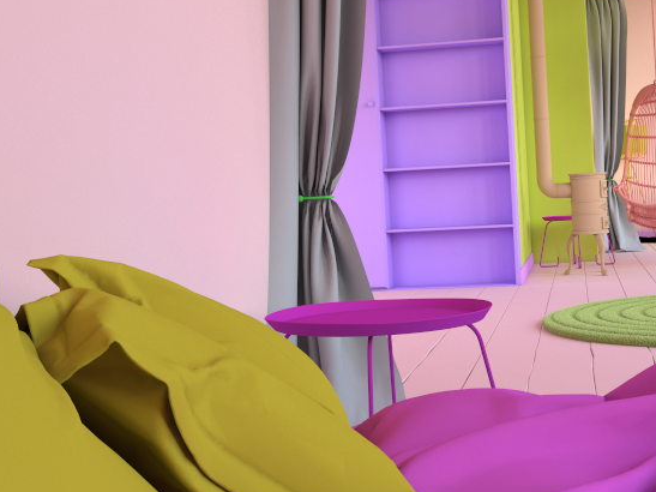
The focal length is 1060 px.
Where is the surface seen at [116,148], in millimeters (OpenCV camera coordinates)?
(-458, -214, 2342)

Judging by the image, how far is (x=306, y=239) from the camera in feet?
11.7

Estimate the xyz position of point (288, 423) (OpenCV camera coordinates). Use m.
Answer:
(-0.04, 0.20, 1.23)

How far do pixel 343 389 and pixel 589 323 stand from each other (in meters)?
2.27

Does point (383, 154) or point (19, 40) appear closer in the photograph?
point (19, 40)

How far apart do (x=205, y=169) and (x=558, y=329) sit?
2.87m

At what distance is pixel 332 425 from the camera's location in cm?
128

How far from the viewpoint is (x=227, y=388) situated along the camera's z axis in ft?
3.97

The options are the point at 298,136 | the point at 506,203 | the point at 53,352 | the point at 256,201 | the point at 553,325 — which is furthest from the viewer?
the point at 506,203

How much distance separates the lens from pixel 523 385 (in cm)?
402

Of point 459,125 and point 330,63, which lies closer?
point 330,63

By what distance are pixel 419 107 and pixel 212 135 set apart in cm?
527

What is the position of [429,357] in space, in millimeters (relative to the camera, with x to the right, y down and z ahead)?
(466, 505, 4862)

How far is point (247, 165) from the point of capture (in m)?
3.25

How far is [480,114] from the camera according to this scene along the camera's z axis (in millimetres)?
8188

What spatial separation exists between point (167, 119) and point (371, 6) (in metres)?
5.70

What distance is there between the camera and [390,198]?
8391mm

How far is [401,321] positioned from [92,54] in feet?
3.42

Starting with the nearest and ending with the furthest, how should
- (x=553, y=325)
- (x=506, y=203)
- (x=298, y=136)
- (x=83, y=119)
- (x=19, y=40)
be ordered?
(x=19, y=40)
(x=83, y=119)
(x=298, y=136)
(x=553, y=325)
(x=506, y=203)

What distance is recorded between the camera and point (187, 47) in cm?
278

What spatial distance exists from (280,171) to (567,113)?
22.9 ft

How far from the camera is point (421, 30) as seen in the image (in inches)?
325

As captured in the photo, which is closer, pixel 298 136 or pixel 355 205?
pixel 298 136
